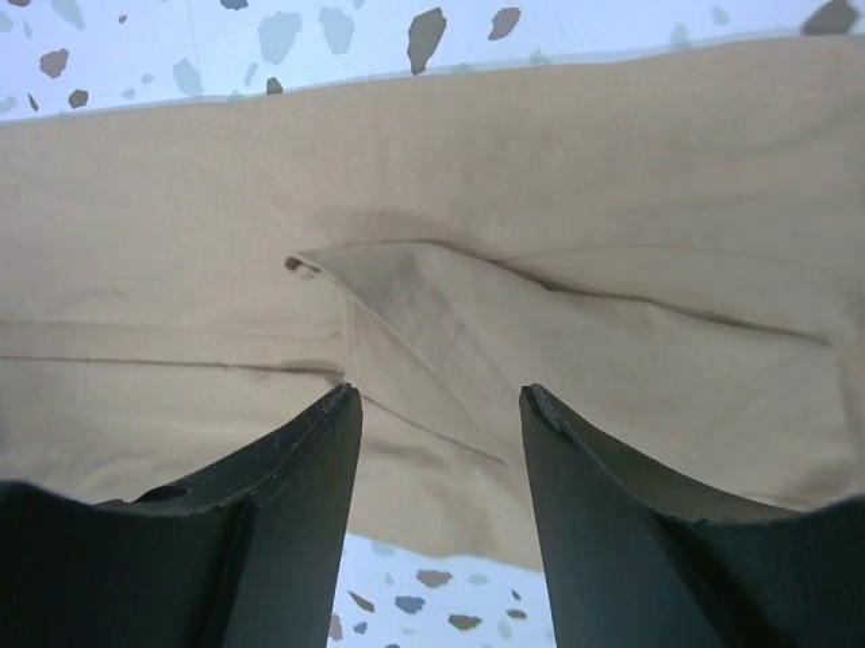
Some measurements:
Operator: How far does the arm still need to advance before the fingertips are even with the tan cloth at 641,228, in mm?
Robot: 82
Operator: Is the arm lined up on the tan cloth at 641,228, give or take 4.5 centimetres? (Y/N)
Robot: N
